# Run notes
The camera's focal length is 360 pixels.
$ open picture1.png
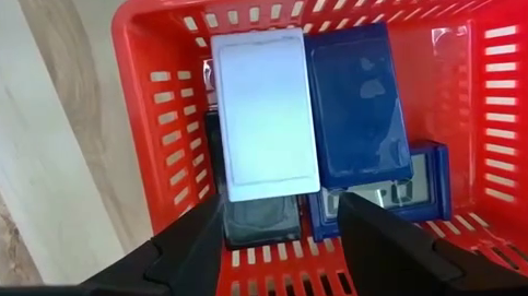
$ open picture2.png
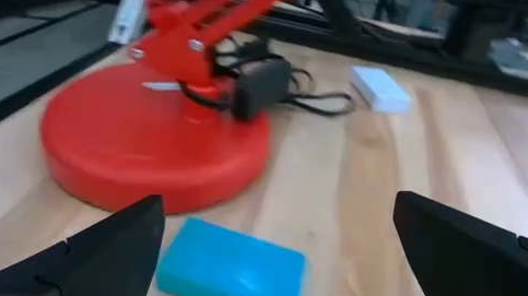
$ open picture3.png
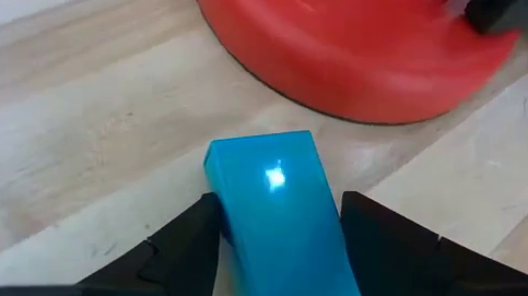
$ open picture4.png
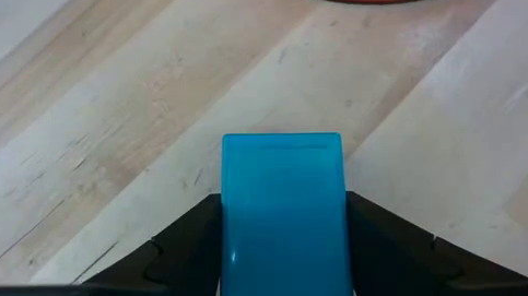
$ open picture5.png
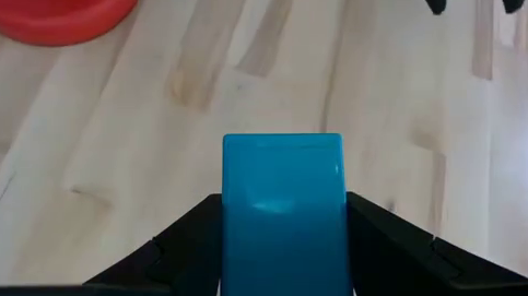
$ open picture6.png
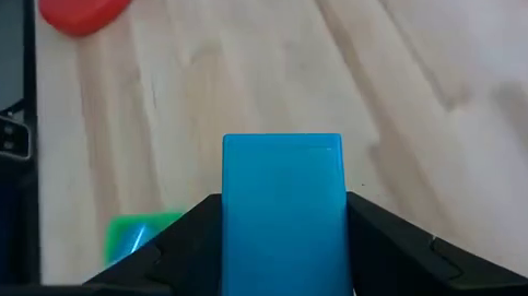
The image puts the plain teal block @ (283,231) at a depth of 9.0 cm.
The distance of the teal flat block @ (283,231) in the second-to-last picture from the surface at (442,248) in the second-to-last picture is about 3.7 cm.
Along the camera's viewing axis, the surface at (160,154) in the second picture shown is 19.7 cm out.
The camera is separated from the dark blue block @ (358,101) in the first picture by 13.7 cm.
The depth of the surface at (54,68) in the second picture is 30.8 cm.
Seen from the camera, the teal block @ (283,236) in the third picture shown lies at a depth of 8.9 cm.
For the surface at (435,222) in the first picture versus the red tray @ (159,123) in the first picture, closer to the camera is the red tray @ (159,123) in the first picture.
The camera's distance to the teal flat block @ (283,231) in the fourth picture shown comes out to 8.9 cm.
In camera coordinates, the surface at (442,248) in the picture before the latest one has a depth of 7.0 cm.
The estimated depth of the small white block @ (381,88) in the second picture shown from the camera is 33.7 cm.
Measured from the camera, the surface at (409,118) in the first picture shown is 16.7 cm away.
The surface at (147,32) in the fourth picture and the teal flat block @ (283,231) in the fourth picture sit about 8.4 cm from each other.
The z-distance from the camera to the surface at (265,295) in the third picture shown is 8.3 cm.
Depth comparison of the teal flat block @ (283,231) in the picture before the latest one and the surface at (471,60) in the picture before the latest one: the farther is the surface at (471,60) in the picture before the latest one.
